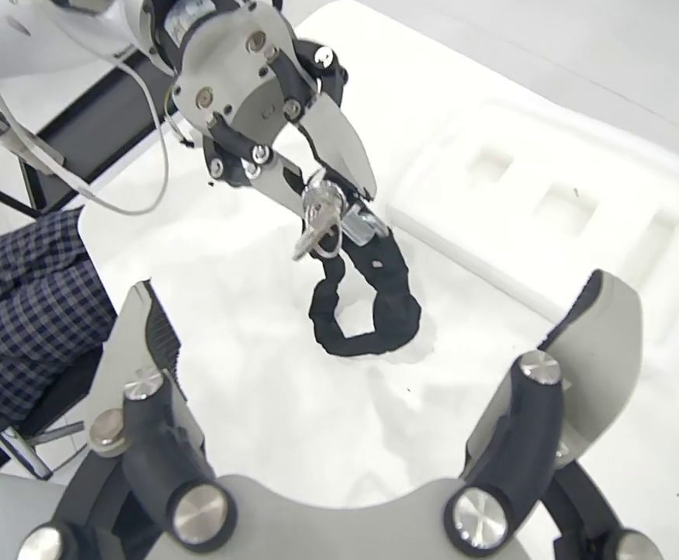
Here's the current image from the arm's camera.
1. Please tell me the depth of pixel x=578, y=360 as seen from the camera.
1) 0.01 meters 2) 0.08 meters 3) 0.04 meters 4) 0.02 meters
2) 0.08 meters
2. Give me the depth of pixel x=234, y=468.
1) 0.71 meters 2) 0.41 meters 3) 0.23 meters
2) 0.41 meters
3. What's the camera depth reading for pixel x=622, y=146?
1) 0.36 meters 2) 0.19 meters
1) 0.36 meters
4. Estimate depth: pixel x=492, y=276.
1) 0.88 meters 2) 0.57 meters 3) 1.36 meters 4) 0.37 meters
4) 0.37 meters
5. Estimate the distance from the camera to pixel x=560, y=208.
1) 0.73 meters 2) 2.86 meters 3) 1.45 meters 4) 0.37 meters
4) 0.37 meters
6. Nearer to camera: pixel x=89, y=537, or pixel x=289, y=342?
1) pixel x=89, y=537 2) pixel x=289, y=342
1) pixel x=89, y=537
